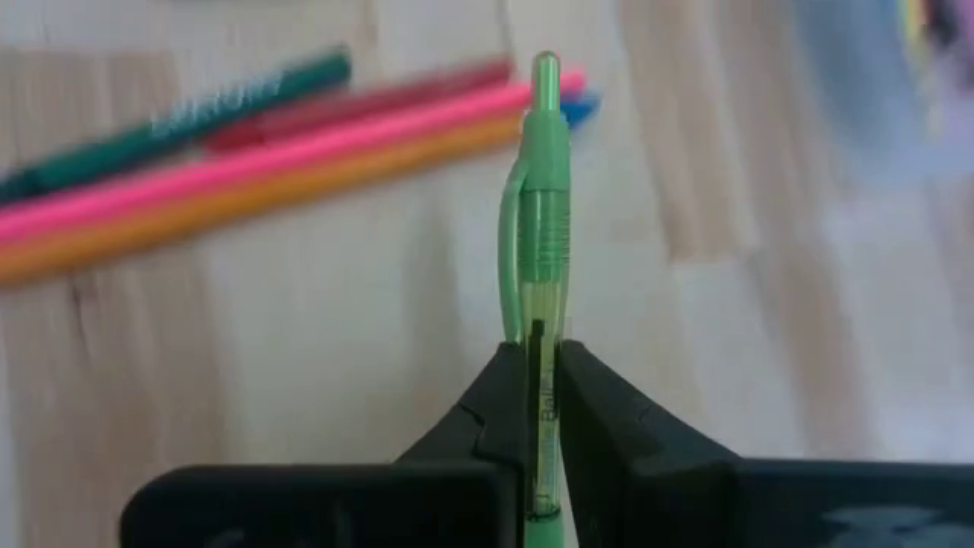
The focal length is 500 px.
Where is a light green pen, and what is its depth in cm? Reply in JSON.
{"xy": [533, 235], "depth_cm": 10.2}
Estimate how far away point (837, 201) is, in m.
0.199
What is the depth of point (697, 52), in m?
0.184
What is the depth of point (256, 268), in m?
0.121
